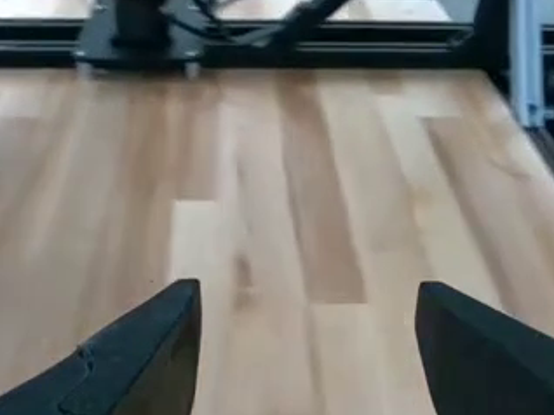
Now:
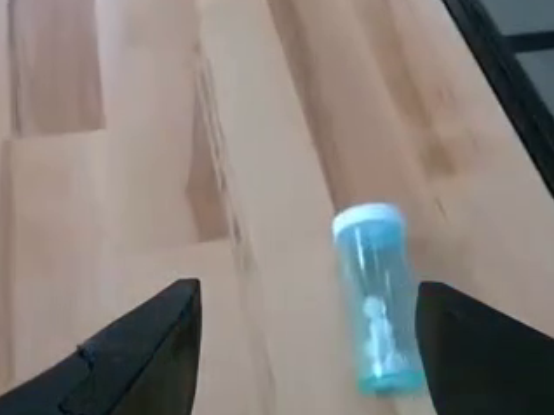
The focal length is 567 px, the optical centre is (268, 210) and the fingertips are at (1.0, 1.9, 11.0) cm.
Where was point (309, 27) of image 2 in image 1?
[497, 243]
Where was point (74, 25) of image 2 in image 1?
[338, 233]
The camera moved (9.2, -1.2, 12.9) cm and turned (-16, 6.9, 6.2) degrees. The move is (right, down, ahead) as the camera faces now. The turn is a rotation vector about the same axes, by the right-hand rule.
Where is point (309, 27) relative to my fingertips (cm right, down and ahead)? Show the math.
In image 1: (497, 243)
Lens distortion: small
Corrected for the turn = (497, 243) rotated by (16, -6.9, -6.2) degrees = (420, 63)
Shift in x = 420 - 309 = 111 px
Pixels from centre = 420 - 268 = 152 px
Depth = (focal length * move right - pixels from centre * move ahead) / shift = (567 * 9.2 - 152 * 12.9) / 111 = (5216.4 - 1960.8) / 111 = 3255.6 / 111 = 29.3 cm
Right of the camera = (x - centre x) * depth / focal length = (309 - 268) * 29.3 / 567 = 2.1 cm
Down from the camera = (y - centre y) * depth / focal length = (27 - 210) * 29.3 / 567 = -9.5 cm
Offset = (right, down, depth) - fingertips = (2.1, -9.5, 29.3) - (1.0, 1.9, 11.0) = (1.1, -11.4, 18.3) cm
Between the fingers? no
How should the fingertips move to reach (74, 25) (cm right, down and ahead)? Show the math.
In image 1: (338, 233)
Lens distortion: small
Corrected for the turn = (338, 233) rotated by (16, -6.9, -6.2) degrees = (263, 68)
Shift in x = 263 - 74 = 189 px
Pixels from centre = 263 - 268 = -5 px
Depth = (focal length * move right - pixels from centre * move ahead) / shift = (567 * 9.2 - (-5) * 12.9) / 189 = (5216.4 - (-64.5)) / 189 = 5280.9 / 189 = 27.9 cm
Right of the camera = (x - centre x) * depth / focal length = (74 - 268) * 27.9 / 567 = -9.5 cm
Down from the camera = (y - centre y) * depth / focal length = (25 - 210) * 27.9 / 567 = -9.1 cm
Offset = (right, down, depth) - fingertips = (-9.5, -9.1, 27.9) - (1.0, 1.9, 11.0) = (-10.5, -11.0, 16.9) cm
Between the fingers? no
